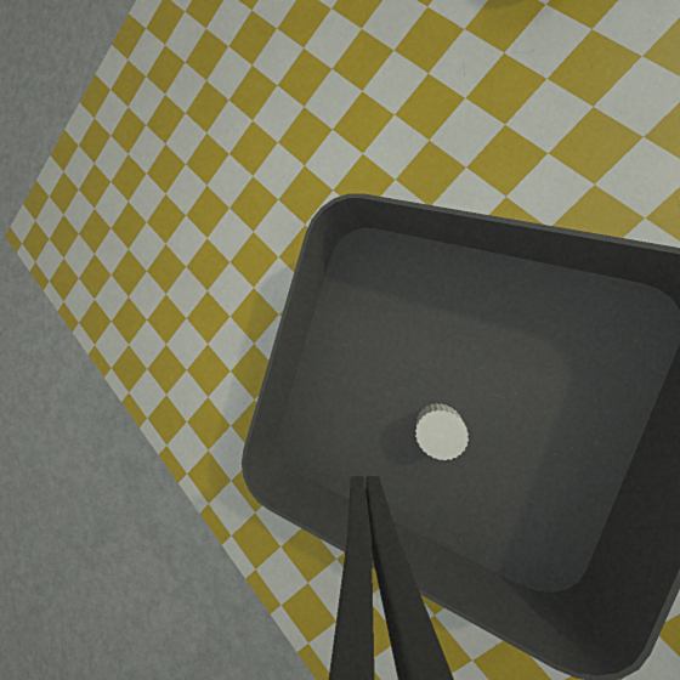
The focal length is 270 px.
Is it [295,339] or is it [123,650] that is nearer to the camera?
[295,339]

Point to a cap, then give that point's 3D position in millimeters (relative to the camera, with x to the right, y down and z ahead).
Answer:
[441,431], at (70, 63, 188)

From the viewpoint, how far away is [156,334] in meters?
0.29

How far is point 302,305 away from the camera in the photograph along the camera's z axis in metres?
0.21

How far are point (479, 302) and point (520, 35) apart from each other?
7.68 inches

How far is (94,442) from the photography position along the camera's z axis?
1592 mm

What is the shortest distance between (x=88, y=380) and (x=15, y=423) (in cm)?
74.7

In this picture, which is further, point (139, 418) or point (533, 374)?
point (139, 418)

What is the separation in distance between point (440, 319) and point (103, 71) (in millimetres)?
470

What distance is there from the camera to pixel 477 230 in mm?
172

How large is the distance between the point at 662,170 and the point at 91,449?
2.31m

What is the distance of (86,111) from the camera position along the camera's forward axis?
0.32 metres

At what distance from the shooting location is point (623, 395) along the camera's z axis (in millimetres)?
177

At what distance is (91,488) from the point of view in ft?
5.24

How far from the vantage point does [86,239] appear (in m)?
0.32

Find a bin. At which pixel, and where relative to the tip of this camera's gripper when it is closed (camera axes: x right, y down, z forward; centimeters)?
(530, 397), offset (12.5, -1.3, 9.2)

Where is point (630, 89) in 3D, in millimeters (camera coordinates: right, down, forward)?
(192, -165, 180)

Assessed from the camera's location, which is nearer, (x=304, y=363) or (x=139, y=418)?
(x=304, y=363)

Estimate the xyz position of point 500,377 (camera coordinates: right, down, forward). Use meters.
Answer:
(0.116, 0.027, 0.197)
